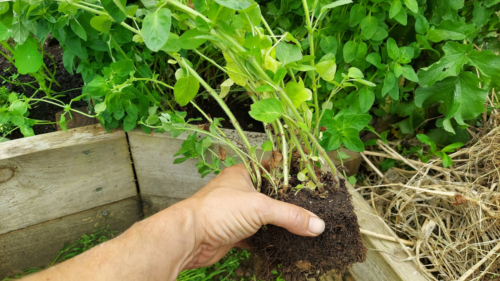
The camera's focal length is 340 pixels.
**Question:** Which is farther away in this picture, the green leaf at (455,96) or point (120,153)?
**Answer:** Point (120,153), it's more distant.

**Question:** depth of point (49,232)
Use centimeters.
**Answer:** 67 centimeters or so.

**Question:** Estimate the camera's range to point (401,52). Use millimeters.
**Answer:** It's about 513 millimeters away.

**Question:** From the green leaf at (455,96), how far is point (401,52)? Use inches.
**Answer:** About 5 inches, straight-line.

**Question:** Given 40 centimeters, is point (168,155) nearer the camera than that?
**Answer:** No.

